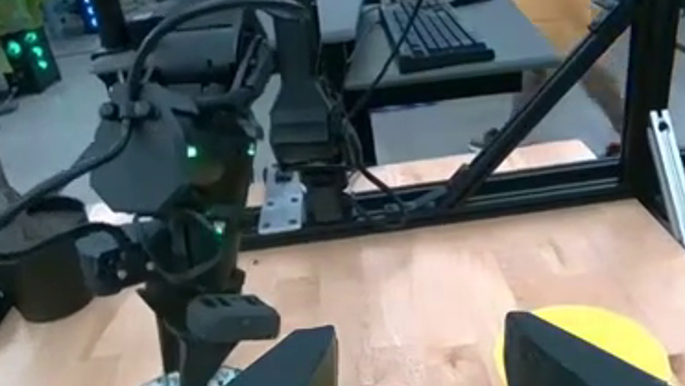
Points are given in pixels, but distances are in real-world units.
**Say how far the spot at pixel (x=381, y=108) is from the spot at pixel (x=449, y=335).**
The spot at pixel (x=381, y=108) and the spot at pixel (x=449, y=335) sit about 0.592 m from each other.

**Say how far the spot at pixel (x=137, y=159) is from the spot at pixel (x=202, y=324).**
The spot at pixel (x=137, y=159) and the spot at pixel (x=202, y=324) sit about 0.107 m from each other.

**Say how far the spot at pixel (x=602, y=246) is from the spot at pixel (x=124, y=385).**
The spot at pixel (x=602, y=246) and the spot at pixel (x=124, y=385) sit about 0.490 m from each other.

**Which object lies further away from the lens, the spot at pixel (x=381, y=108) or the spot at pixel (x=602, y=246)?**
Comparing how far the spot at pixel (x=381, y=108) and the spot at pixel (x=602, y=246) are from the camera, the farther is the spot at pixel (x=381, y=108).

